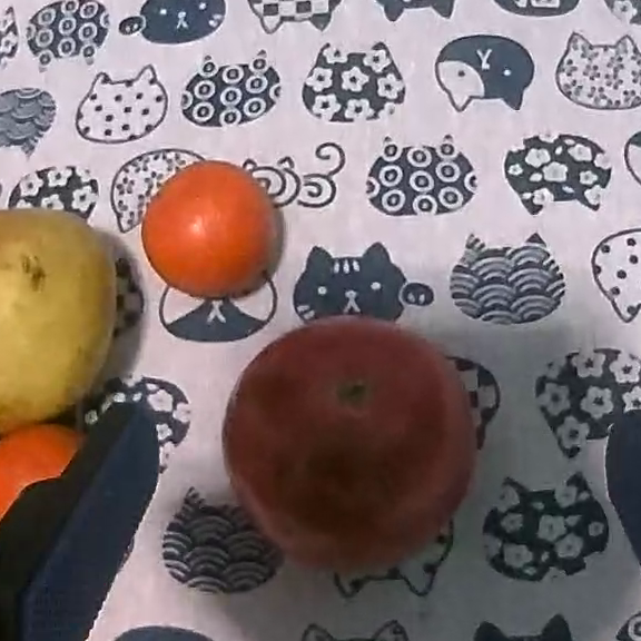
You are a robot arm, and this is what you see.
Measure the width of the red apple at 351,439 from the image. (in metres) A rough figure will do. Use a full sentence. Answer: To grasp the red apple at 351,439, the gripper must open about 0.07 metres.
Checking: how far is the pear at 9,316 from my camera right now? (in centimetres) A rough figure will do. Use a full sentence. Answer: The z-distance from the camera to the pear at 9,316 is 18 centimetres.
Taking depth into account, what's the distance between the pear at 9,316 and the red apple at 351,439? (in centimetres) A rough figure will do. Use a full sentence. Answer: The vector from the pear at 9,316 to the red apple at 351,439 has a length of 10 centimetres.
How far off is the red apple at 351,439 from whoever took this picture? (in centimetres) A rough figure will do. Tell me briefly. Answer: The red apple at 351,439 sits 16 centimetres from the camera.
